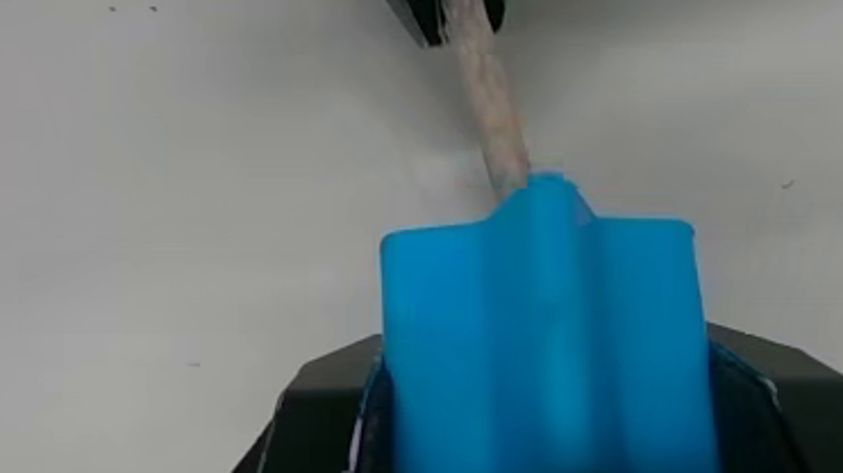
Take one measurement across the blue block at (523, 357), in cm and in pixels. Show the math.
Actual size: about 2.9 cm
Endpoints: (390, 368), (705, 342)
Apparent size = sqrt((705 - 390)^2 + (368 - 342)^2) = 316 px
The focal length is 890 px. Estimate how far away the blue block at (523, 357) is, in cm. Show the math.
Distance = focal length * actual size / apparent size = 890 * 2.9 / 316 = 8.2 cm
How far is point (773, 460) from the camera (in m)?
0.070
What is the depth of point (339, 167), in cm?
11.7
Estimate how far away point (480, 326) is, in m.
0.083
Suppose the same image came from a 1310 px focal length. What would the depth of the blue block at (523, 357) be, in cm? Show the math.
Distance = focal length * actual size / apparent size = 1310 * 2.9 / 316 = 12.0 cm
